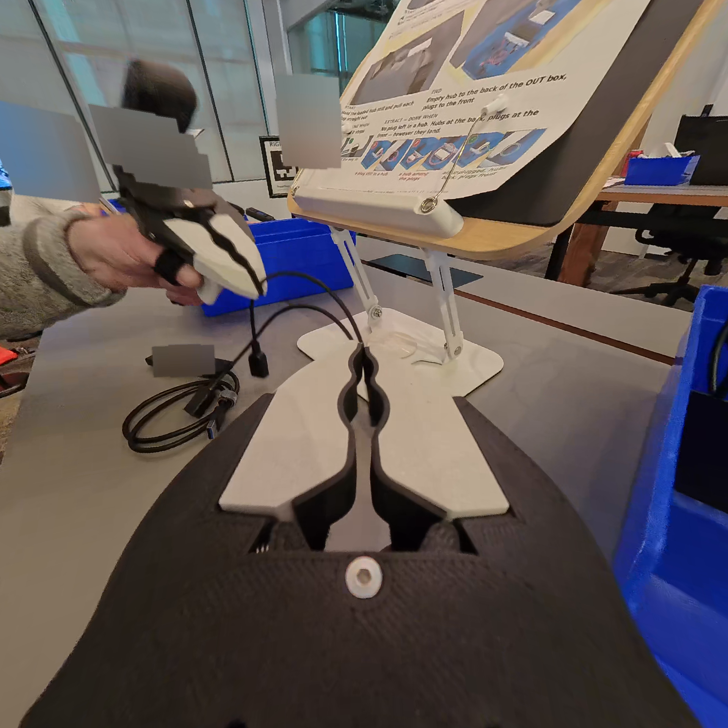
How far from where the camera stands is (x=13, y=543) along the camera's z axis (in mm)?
206

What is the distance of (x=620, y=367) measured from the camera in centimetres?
33.2

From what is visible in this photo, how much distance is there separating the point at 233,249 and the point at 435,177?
182 millimetres

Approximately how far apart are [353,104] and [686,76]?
3.940 meters

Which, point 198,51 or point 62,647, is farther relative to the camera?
point 198,51

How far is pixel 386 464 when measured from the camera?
74 mm

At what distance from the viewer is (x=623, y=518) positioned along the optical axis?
199 millimetres

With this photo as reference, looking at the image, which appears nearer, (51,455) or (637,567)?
(637,567)

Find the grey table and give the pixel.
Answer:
(551, 394)

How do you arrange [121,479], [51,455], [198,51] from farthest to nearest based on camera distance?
[198,51] > [51,455] > [121,479]

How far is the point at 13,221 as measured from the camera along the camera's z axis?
4.666 ft

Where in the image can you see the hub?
(223, 364)

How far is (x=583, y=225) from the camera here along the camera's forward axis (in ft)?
7.403

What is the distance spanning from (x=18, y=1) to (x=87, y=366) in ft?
17.715

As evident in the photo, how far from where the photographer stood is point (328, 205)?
281 millimetres

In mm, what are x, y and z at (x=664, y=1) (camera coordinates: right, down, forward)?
(158, -190, 160)

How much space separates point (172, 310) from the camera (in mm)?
531

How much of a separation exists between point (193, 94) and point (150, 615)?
0.324m

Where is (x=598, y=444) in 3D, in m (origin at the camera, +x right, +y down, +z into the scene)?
(0.191, 0.066, 0.249)
